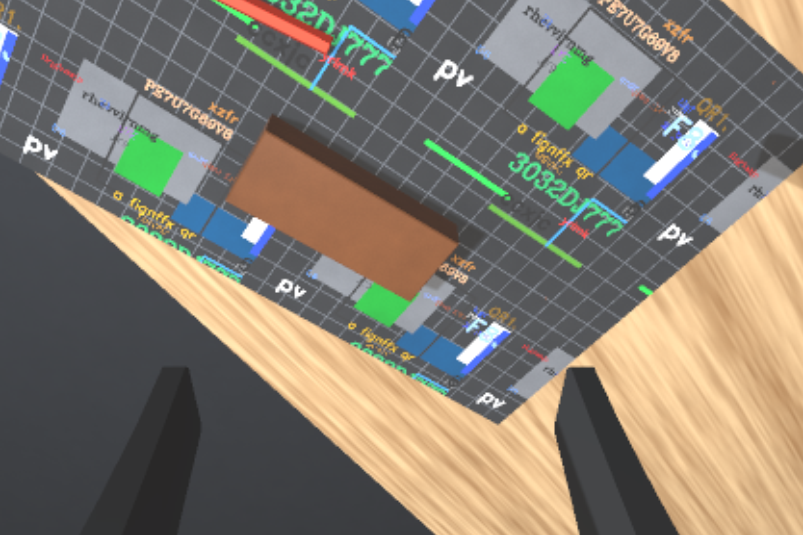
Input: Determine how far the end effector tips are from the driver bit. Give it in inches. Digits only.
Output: 10.7
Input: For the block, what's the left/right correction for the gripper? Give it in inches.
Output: left: 0.7
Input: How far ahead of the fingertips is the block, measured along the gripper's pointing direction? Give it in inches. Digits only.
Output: 9.8
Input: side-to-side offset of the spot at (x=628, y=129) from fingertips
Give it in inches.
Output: right: 5.4
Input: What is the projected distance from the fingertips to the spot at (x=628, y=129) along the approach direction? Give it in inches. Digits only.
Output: 10.6
